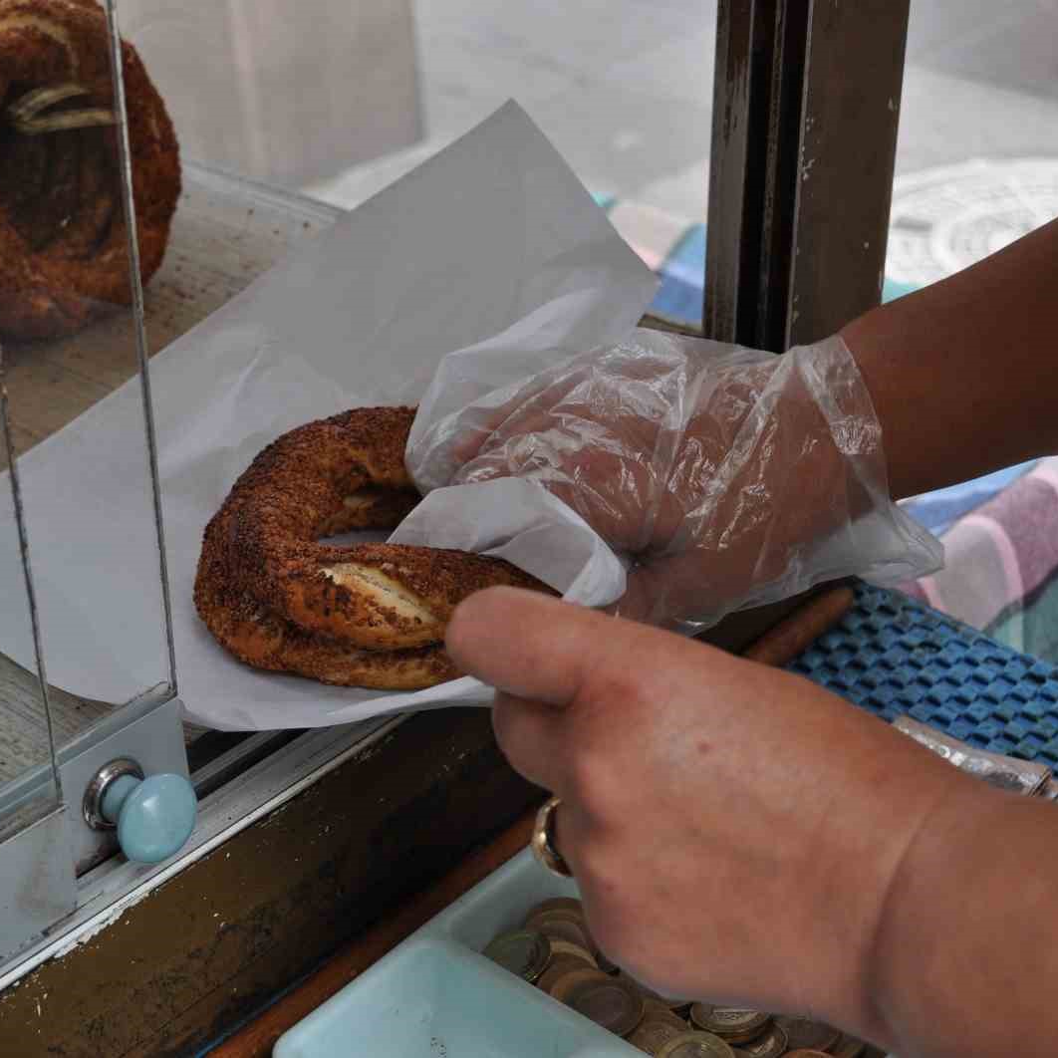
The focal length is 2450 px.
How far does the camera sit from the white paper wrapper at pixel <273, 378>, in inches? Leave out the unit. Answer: 37.6
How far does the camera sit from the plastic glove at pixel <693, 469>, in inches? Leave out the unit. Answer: 33.4
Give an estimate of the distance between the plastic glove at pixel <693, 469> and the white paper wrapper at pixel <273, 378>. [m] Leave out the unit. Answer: 0.186
